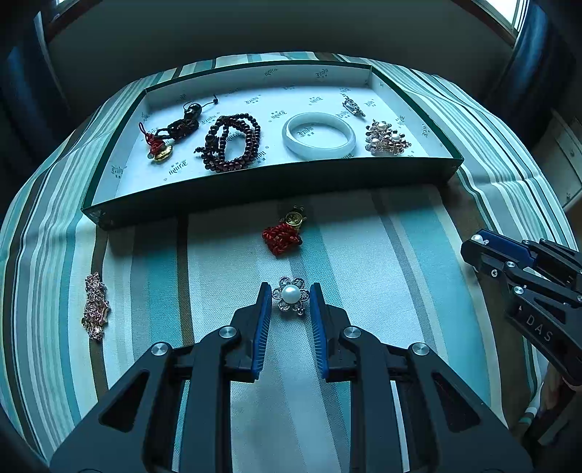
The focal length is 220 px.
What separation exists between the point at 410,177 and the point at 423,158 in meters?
0.023

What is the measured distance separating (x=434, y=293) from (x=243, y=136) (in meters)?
0.211

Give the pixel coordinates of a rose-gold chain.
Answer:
[95, 307]

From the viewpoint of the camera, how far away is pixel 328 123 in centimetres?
20.9

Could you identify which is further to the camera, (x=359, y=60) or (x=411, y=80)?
(x=359, y=60)

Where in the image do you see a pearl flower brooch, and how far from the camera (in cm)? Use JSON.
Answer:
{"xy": [291, 295], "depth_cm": 12.1}

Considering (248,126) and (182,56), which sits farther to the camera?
(182,56)

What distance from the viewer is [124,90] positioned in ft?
1.095

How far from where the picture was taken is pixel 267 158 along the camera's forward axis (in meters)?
0.182

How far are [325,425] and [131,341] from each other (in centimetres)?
13.5

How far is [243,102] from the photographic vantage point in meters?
0.231

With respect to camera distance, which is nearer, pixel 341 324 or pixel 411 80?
pixel 341 324

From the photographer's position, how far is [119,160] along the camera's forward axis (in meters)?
0.169

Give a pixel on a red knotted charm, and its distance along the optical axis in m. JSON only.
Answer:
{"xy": [282, 237], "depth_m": 0.139}

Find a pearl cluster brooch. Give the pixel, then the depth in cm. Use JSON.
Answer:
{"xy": [386, 138], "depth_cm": 18.4}

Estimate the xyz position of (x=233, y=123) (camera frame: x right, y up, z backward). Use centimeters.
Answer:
(-5.2, 10.2, -18.3)

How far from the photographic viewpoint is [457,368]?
0.106m

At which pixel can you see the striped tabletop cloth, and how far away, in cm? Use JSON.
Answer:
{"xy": [400, 273], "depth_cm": 14.0}

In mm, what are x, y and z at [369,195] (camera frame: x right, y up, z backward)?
(63, 32, -170)

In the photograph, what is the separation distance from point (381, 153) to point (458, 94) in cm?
52.2

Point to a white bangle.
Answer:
(319, 135)

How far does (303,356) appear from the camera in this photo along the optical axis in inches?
4.53

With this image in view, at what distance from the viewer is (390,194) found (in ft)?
0.563
